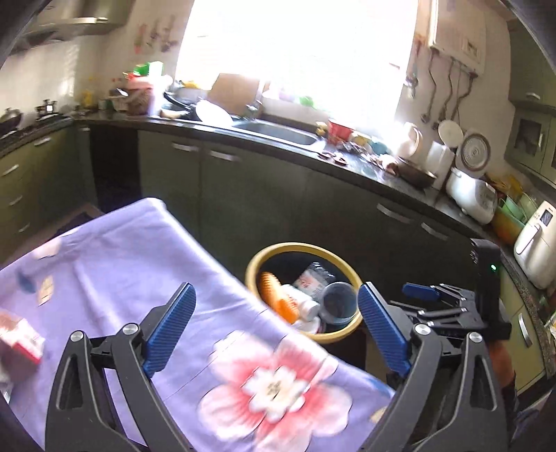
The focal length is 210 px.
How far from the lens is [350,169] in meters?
0.624

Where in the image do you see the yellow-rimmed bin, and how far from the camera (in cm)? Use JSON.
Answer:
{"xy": [255, 264], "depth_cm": 38.9}

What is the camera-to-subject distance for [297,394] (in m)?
0.175

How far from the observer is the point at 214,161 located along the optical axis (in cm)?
73.7

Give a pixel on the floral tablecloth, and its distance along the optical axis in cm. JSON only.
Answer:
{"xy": [115, 278], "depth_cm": 22.8}

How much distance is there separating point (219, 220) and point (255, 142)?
1.207 feet

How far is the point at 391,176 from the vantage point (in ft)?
2.356

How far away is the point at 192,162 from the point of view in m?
0.768

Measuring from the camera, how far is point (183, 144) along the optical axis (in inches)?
29.06

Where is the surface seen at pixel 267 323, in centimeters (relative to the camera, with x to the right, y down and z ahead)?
(-1.1, 11.7, 24.5)

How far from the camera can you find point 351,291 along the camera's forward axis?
0.395m

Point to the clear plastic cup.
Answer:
(339,305)

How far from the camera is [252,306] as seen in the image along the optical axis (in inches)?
10.21

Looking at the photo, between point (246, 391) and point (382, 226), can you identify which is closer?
point (246, 391)

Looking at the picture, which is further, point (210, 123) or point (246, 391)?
point (210, 123)

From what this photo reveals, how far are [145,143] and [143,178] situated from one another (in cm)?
19.0

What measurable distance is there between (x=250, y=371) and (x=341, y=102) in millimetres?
1266

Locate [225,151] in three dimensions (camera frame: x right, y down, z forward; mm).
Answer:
(-178, -269, 704)

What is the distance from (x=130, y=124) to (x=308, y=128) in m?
0.929

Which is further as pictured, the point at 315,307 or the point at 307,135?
the point at 307,135
